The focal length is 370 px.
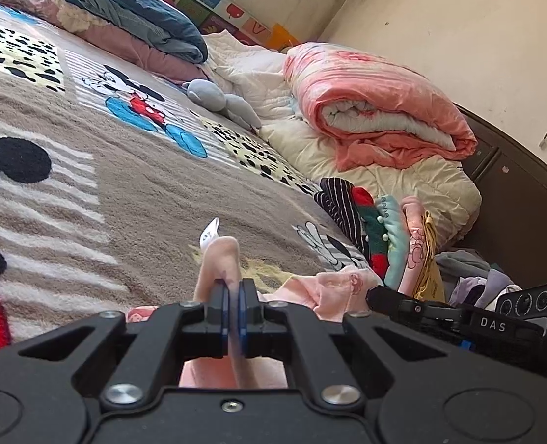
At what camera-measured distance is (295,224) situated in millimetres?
551

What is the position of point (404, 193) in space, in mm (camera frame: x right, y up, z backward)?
(341, 71, -906)

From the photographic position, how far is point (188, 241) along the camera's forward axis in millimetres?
312

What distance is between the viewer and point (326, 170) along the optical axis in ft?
3.191

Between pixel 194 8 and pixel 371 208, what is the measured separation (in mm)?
1283

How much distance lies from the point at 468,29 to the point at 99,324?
182.0cm

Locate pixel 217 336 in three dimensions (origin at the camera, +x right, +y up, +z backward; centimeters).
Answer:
(-1.5, -3.2, -9.9)

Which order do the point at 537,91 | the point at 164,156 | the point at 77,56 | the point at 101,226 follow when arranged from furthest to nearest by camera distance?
the point at 537,91
the point at 77,56
the point at 164,156
the point at 101,226

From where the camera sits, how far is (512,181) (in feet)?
3.607

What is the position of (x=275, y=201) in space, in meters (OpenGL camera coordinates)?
(0.003, 0.032, -0.581)

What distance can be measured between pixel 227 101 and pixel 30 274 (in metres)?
0.933

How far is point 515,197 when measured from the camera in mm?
1079

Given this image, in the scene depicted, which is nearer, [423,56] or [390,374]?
[390,374]

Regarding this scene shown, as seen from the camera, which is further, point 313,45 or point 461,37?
point 461,37

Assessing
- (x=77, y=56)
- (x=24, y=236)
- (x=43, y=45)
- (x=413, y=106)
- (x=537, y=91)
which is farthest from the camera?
(x=537, y=91)

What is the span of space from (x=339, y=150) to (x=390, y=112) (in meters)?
0.189

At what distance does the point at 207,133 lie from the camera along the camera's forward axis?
696 mm

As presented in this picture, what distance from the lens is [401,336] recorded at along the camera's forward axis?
8.5 centimetres

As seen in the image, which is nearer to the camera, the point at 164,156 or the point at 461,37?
the point at 164,156

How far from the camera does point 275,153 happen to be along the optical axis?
1007 millimetres

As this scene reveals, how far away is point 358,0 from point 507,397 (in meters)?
2.193

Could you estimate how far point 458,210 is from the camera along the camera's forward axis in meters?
0.964

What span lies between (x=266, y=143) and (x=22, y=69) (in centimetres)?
75.8
